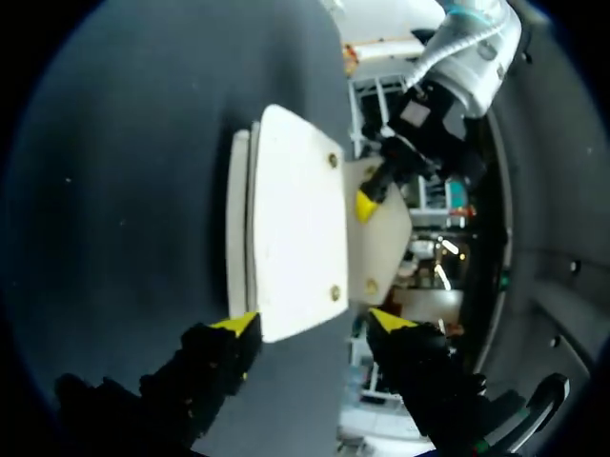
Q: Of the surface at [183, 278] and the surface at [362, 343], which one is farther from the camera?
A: surface at [362, 343]
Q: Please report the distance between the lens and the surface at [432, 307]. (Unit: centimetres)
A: 324.5
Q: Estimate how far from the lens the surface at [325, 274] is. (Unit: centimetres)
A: 19.0
